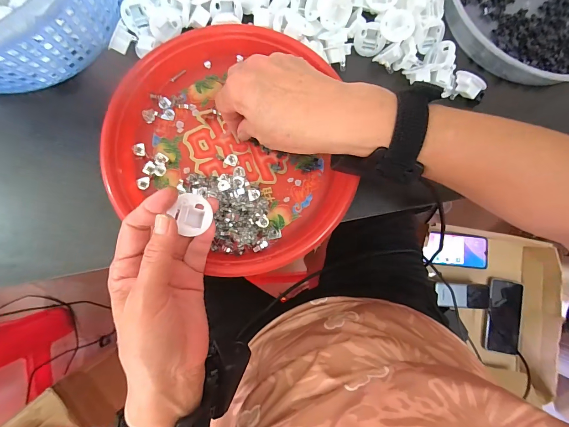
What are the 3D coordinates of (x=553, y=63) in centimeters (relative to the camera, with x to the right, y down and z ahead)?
(29.7, -16.6, 31.9)

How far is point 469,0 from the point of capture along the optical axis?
0.329 metres

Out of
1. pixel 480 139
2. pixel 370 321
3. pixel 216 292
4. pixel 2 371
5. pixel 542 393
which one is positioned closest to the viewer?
pixel 480 139

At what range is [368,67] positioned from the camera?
32.6 cm

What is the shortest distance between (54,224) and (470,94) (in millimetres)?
465

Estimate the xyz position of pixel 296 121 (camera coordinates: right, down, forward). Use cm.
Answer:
(0.8, -6.3, 20.1)

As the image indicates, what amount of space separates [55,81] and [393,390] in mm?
413

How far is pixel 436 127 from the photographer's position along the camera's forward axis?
184 millimetres

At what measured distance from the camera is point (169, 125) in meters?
0.306

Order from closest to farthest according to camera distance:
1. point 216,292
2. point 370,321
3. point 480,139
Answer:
point 480,139, point 370,321, point 216,292

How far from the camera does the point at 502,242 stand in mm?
718

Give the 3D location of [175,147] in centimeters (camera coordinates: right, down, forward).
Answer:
(-11.2, -6.8, 30.5)

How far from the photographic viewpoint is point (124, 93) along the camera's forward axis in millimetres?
282

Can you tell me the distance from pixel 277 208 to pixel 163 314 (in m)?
0.142

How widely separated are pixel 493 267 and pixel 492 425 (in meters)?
0.657

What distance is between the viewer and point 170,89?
31.3 centimetres

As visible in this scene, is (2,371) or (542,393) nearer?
(542,393)

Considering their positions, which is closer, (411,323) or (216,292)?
(411,323)

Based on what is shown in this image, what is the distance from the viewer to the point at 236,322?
52.3 centimetres

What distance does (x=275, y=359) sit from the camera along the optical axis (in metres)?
0.318

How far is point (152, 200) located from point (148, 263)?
47 mm

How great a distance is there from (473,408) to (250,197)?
0.772ft

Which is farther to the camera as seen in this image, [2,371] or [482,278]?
[2,371]
